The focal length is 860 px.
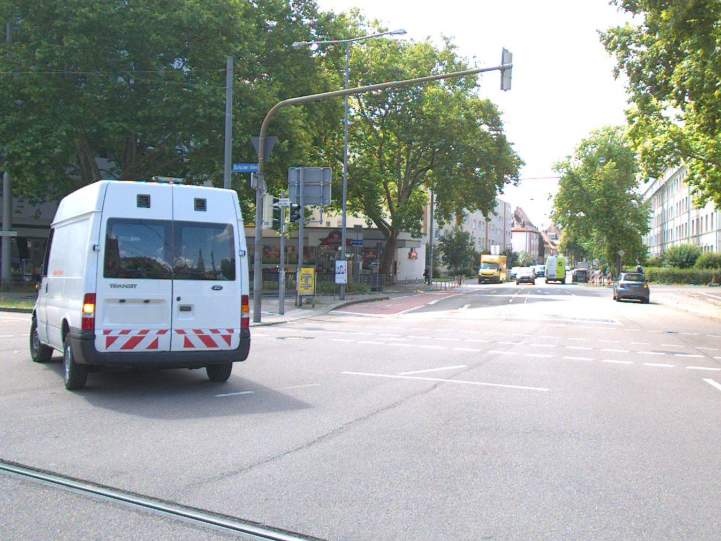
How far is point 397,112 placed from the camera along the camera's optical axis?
59.0 m

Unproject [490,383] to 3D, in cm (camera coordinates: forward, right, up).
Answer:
(1079, 163, -135)

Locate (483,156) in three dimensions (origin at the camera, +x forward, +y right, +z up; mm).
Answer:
(58837, 8450, 7469)

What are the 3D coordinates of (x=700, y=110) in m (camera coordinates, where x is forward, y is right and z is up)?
(34.41, 13.89, 6.21)

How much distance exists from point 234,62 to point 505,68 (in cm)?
1993

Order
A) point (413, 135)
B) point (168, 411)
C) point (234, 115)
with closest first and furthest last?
point (168, 411) < point (234, 115) < point (413, 135)

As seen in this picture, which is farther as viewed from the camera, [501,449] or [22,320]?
[22,320]

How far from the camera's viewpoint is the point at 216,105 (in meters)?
36.5

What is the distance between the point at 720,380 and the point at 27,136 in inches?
1229

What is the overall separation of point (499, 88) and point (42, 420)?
42.8ft

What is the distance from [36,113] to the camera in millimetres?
36286

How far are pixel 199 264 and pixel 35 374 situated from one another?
2535 mm

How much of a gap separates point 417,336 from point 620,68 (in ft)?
64.6

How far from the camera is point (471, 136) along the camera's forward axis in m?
57.9

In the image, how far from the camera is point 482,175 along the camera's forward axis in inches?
2233

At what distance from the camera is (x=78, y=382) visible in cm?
964

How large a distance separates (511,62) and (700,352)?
7.37 m

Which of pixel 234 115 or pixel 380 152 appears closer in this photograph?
pixel 234 115

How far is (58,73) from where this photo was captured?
37110 millimetres

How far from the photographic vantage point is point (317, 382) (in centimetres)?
1100

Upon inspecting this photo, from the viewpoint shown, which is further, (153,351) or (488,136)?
(488,136)

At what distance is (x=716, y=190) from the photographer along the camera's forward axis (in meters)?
50.7

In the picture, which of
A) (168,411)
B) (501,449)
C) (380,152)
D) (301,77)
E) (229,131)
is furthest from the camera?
(380,152)
